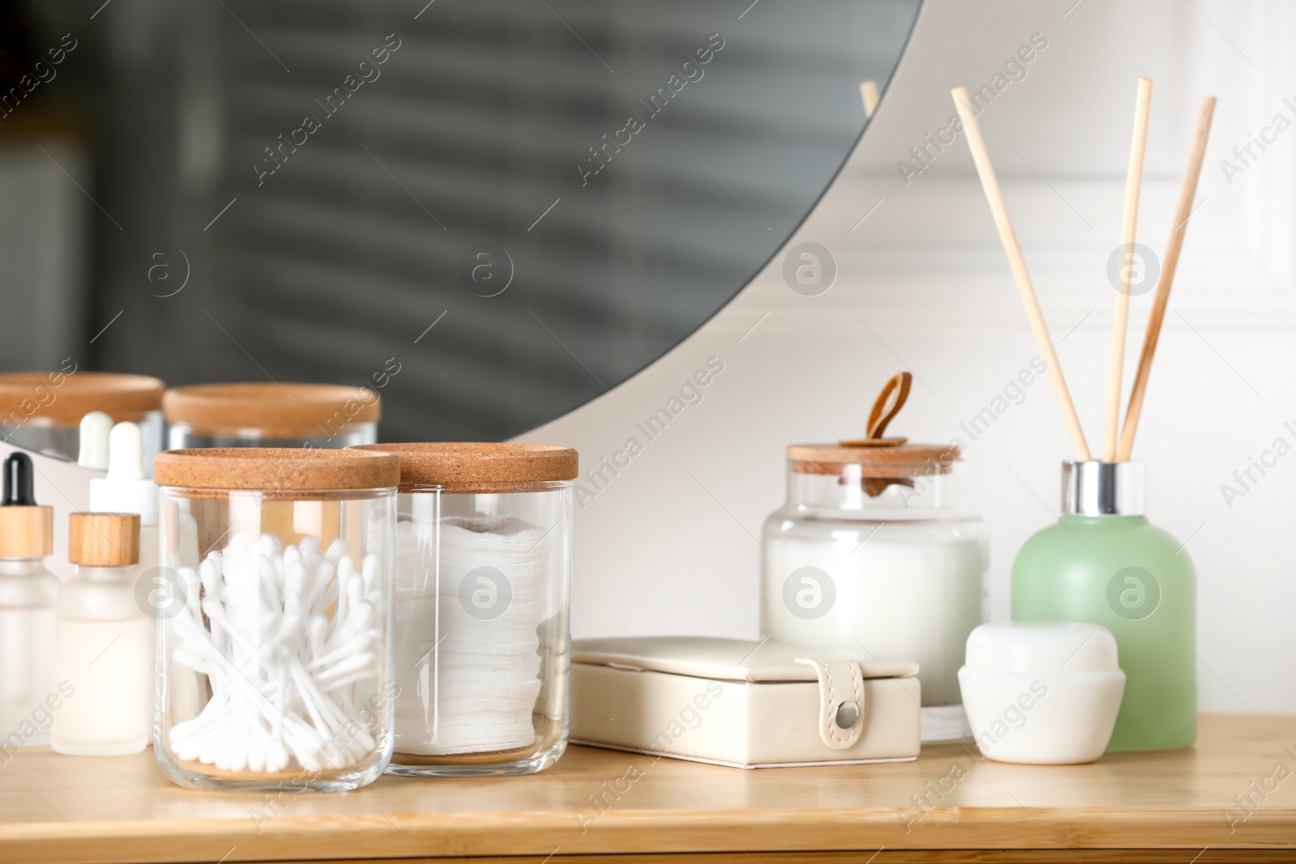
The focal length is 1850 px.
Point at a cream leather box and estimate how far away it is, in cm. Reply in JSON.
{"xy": [743, 701], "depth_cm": 57.5}
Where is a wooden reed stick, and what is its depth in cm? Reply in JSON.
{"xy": [1124, 270], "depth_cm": 64.6}
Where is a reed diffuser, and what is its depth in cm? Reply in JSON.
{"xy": [1114, 487], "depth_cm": 63.5}
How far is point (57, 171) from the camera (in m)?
0.67
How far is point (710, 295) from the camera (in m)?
0.70
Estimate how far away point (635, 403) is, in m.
0.74
